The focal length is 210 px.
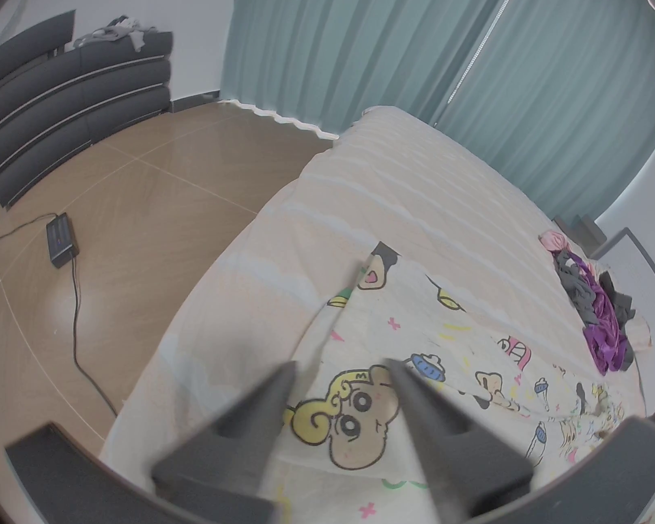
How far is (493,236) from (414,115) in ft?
4.14

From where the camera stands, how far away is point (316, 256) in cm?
15.7

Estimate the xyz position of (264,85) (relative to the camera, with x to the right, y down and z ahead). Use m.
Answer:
(-0.494, -1.317, 1.258)

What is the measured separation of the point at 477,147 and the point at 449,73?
513 millimetres

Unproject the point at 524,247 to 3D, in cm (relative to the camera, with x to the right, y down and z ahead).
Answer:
(41.6, -2.9, 33.6)

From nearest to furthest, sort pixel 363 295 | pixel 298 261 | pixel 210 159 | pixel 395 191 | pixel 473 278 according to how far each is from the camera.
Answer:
pixel 363 295, pixel 298 261, pixel 473 278, pixel 395 191, pixel 210 159

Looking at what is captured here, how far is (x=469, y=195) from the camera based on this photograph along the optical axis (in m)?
0.38

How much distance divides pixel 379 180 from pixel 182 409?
301 millimetres

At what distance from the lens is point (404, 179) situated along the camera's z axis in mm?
301

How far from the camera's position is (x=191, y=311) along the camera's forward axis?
121mm

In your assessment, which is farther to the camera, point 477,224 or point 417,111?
point 417,111

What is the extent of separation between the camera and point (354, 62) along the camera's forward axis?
100.5cm

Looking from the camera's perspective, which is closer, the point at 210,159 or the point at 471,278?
the point at 471,278

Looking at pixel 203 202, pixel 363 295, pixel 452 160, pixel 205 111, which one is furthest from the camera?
pixel 205 111

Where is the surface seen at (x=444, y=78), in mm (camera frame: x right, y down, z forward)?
(689, -1109, 893)

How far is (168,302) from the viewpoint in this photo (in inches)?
18.55

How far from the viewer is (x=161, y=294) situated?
0.48m

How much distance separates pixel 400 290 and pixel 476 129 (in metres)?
1.54

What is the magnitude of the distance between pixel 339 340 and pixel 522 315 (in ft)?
0.87

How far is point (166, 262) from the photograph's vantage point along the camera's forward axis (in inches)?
20.92

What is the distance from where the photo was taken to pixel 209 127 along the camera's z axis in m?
1.07

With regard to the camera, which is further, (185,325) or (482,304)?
(482,304)

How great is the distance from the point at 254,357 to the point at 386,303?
7.4 cm
